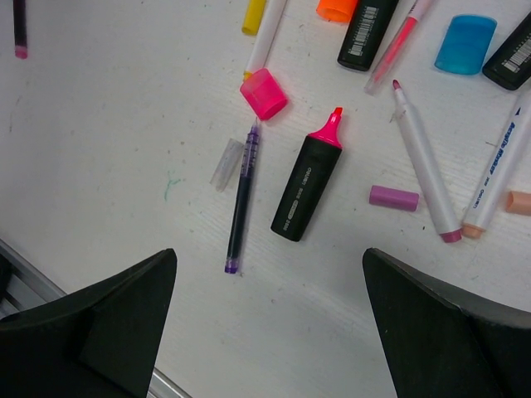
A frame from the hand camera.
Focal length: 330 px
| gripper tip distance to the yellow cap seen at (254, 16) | 19.7cm |
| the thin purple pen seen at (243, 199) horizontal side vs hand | left |
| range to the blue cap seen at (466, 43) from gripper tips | 17.6cm |
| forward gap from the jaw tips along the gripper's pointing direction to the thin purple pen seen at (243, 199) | 8.2cm |
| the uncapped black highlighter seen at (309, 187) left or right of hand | right |
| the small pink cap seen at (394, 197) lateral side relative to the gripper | right |
